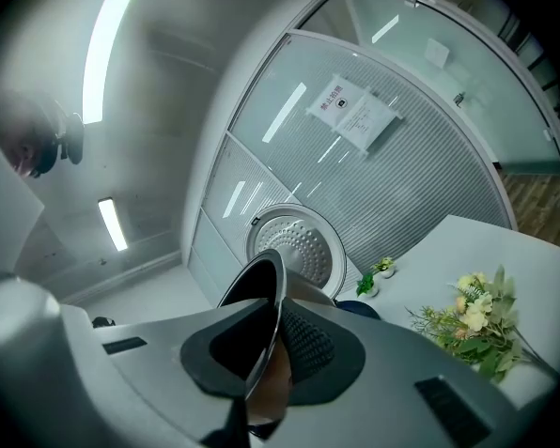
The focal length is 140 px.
> I need to know: is the spot at [145, 197] over 0.9 m from the camera?
yes
> I need to know: is the spot at [172, 255] over 1.4 m from the camera?
yes
> I need to know: is the spot at [238, 240] over 2 m from the camera?
no
> I need to know: is the spot at [234, 274] over 3 m from the camera?
no
> I need to know: is the spot at [377, 140] over 0.3 m from the camera?
yes
> I need to know: is the spot at [222, 117] over 0.9 m from the camera?
yes
> How far back from the lens is the spot at [215, 238]?
~1.90 m
